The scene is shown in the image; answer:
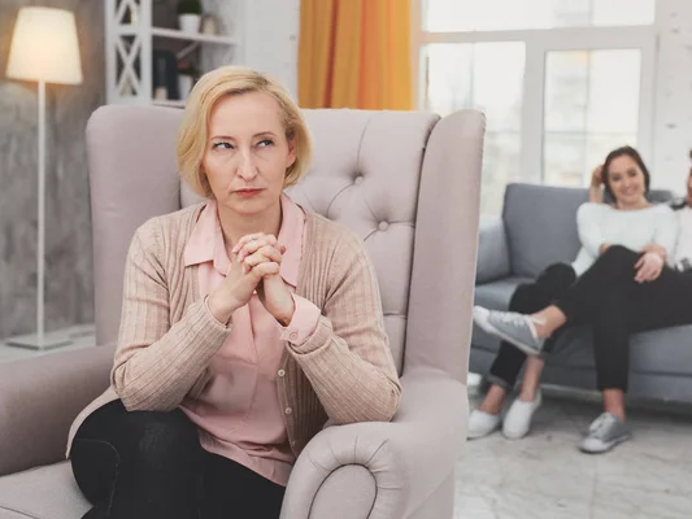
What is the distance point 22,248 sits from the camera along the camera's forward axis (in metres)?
4.13

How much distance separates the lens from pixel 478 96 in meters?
4.56

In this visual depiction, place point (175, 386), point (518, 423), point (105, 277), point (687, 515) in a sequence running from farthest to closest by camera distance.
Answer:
point (518, 423), point (687, 515), point (105, 277), point (175, 386)

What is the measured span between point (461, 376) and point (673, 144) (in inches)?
114

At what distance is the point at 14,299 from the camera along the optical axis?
13.5ft

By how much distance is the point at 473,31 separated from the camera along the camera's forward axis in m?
4.49

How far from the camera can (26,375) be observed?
1.51m

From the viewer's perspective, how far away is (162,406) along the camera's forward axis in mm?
1323

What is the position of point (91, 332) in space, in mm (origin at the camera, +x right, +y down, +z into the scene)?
(-1138, 328, 4321)

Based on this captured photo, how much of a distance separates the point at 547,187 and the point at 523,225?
0.56ft

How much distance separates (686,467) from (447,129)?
1.50 meters

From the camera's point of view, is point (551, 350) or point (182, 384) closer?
point (182, 384)

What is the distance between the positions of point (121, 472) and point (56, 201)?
10.6ft

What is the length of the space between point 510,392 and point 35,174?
7.31 feet

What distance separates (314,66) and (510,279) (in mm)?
1623

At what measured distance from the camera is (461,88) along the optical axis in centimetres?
460

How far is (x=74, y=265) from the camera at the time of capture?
438 centimetres

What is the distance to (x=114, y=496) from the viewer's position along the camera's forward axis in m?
1.22

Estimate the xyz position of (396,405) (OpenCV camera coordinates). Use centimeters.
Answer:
(7, 20, 133)

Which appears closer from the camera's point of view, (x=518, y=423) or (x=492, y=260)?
(x=518, y=423)

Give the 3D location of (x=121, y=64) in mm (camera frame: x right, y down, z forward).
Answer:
(-1017, -885, 4373)

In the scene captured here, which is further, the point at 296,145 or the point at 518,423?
the point at 518,423

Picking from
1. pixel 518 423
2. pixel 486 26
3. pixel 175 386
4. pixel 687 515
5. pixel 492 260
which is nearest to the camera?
pixel 175 386
